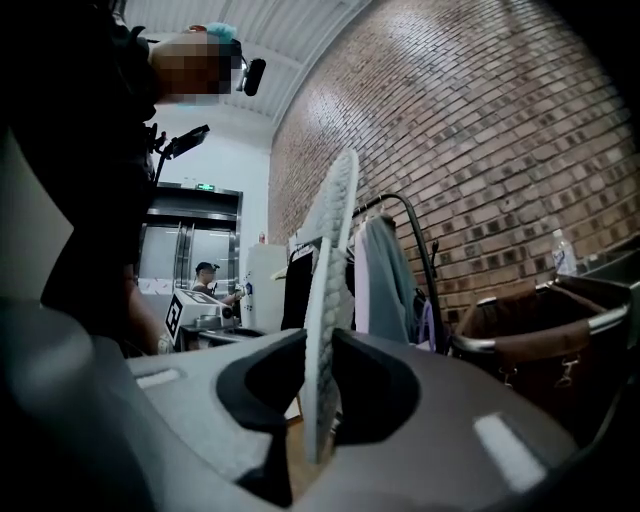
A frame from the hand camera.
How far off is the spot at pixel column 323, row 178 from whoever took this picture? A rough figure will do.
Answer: Depth: 1294 millimeters.
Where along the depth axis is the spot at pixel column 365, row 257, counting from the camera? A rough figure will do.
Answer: Maybe 376 millimeters.
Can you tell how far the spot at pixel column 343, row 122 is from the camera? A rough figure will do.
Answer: Somewhere near 1078 millimeters.
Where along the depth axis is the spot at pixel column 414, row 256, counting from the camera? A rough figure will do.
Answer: The depth is 651 millimeters.
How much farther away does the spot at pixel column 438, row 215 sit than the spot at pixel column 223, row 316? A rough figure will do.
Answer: 359 millimeters, approximately.
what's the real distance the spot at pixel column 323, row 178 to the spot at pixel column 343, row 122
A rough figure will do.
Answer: My estimate is 552 millimeters.
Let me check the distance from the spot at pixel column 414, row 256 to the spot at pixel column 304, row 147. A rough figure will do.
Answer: 1838 millimeters or so.
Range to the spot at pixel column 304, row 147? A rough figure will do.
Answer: Estimated at 1671 millimeters.
